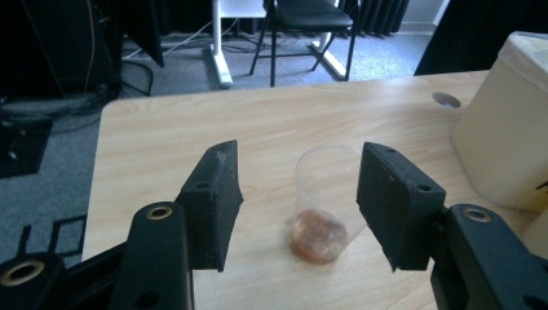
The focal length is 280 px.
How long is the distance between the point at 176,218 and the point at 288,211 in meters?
0.231

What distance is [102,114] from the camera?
0.371 m

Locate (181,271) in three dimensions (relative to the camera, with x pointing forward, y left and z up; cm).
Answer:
(5.3, 1.7, -2.2)

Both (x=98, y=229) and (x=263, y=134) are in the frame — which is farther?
(x=263, y=134)

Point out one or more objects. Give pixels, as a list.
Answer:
- plastic cup (323, 204)

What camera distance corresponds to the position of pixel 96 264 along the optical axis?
0.203ft

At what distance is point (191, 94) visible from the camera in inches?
16.64

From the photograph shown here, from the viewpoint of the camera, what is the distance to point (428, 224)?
0.075 m

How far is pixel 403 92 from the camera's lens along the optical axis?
50.0 cm

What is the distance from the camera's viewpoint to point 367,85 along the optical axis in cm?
50.2

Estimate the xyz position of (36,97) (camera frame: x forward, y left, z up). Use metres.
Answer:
(1.247, 1.064, 0.260)

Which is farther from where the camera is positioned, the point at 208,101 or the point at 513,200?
the point at 208,101

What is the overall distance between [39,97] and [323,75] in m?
1.499

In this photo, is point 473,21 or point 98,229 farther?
point 473,21

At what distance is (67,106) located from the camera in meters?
1.254

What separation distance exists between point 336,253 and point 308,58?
1.868m

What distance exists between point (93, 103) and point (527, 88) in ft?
4.998

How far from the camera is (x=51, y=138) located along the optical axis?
116.3 centimetres
